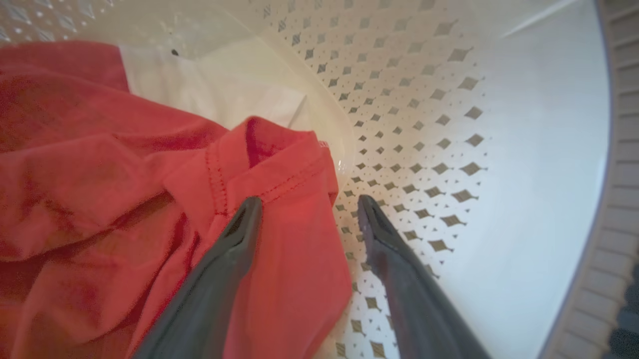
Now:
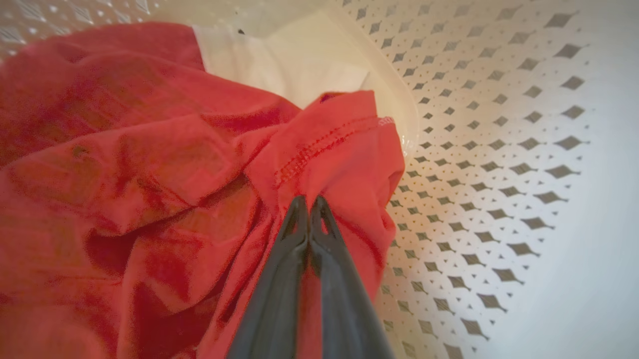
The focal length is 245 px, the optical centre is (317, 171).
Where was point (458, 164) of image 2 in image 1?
[385, 185]
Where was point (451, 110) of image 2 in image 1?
[381, 134]
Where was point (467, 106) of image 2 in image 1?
[392, 131]
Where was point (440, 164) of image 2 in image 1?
[371, 185]
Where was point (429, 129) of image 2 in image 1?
[364, 151]
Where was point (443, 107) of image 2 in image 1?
[374, 131]
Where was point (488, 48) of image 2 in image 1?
[405, 78]
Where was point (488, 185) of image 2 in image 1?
[406, 207]
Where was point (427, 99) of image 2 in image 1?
[361, 123]
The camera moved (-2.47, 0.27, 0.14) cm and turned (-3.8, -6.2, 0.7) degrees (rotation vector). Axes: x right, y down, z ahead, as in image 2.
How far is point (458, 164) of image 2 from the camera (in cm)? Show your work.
Same point in image 1: (385, 185)
Lens distortion: small
Corrected for the turn = (385, 185) rotated by (3.8, 6.2, -0.7) degrees = (415, 168)
Parallax in x = 415 - 458 = -43 px
Pixels from centre = 415 - 317 = 98 px
Depth = (focal length * move right - pixels from centre * move ahead) / parallax = (245 * (-2.47) - 98 * 0.14) / (-43) = (-605.15 - 13.72) / (-43) = -618.87 / (-43) = 14.4 cm
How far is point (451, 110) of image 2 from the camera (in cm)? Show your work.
Same point in image 1: (381, 134)
Lens distortion: small
Corrected for the turn = (381, 134) rotated by (3.8, 6.2, -0.7) degrees = (411, 115)
Parallax in x = 411 - 451 = -40 px
Pixels from centre = 411 - 317 = 94 px
Depth = (focal length * move right - pixels from centre * move ahead) / parallax = (245 * (-2.47) - 94 * 0.14) / (-40) = (-605.15 - 13.16) / (-40) = -618.31 / (-40) = 15.5 cm
